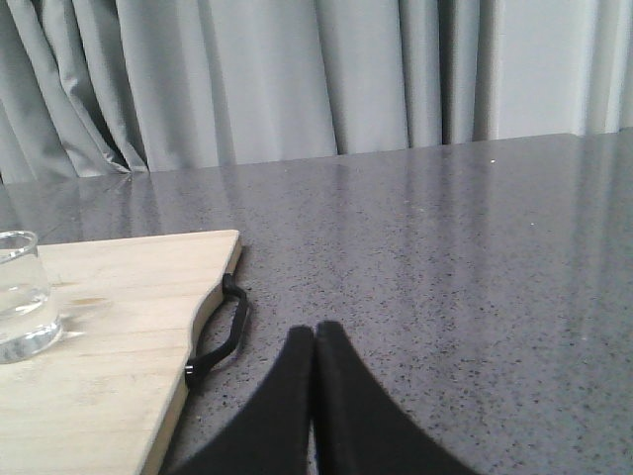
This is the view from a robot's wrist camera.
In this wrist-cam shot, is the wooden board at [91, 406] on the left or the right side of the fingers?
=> left
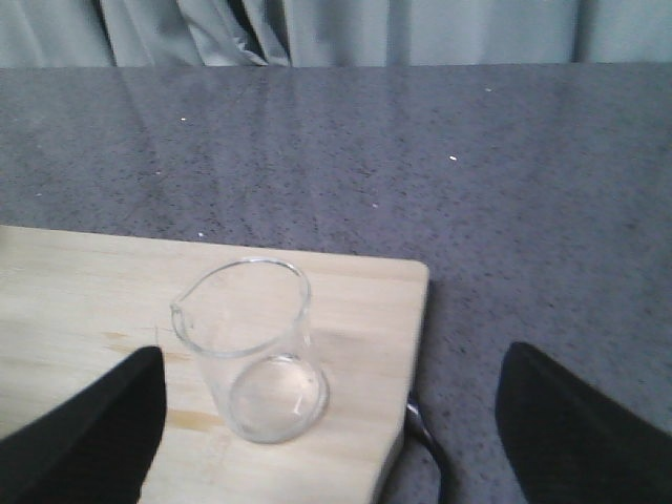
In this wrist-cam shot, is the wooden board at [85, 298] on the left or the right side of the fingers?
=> left
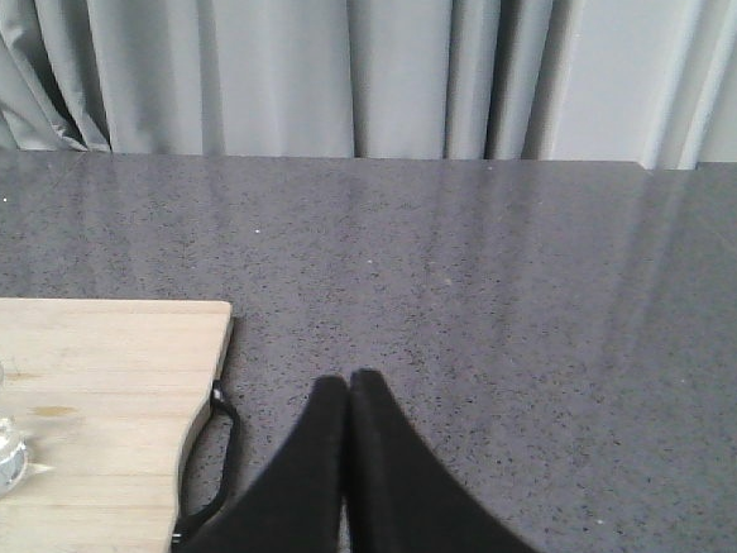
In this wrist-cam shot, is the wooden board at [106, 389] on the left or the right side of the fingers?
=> left
